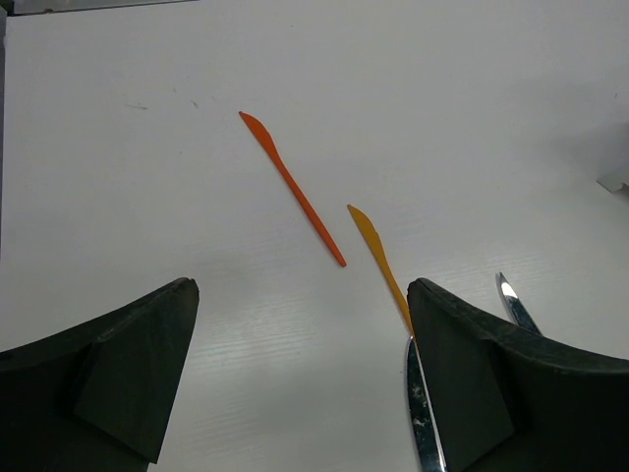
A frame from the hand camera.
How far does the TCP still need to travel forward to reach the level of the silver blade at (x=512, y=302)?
9.4 cm
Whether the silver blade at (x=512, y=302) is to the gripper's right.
yep
